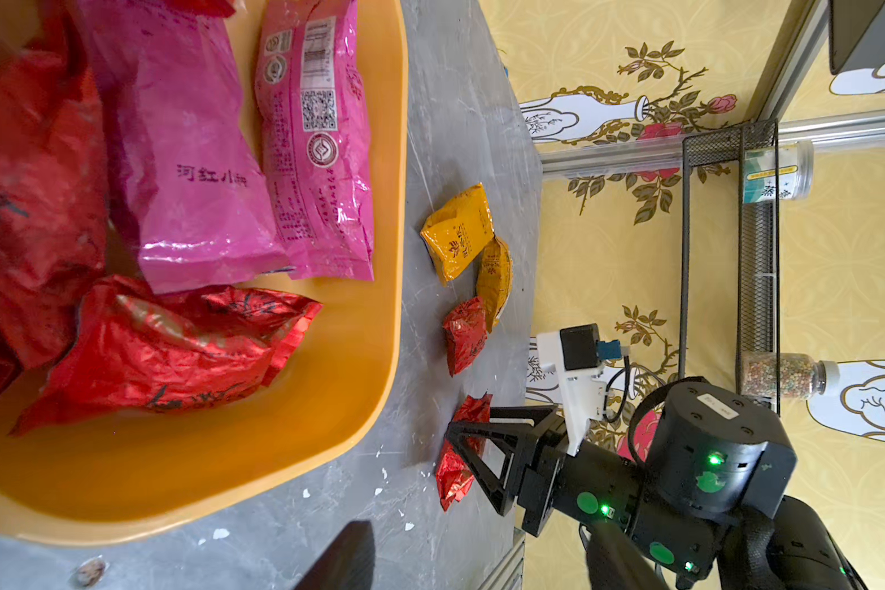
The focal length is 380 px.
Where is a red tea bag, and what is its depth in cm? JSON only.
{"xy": [180, 351], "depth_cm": 13.4}
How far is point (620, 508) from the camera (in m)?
0.266
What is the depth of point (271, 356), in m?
0.184
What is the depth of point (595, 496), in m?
0.273
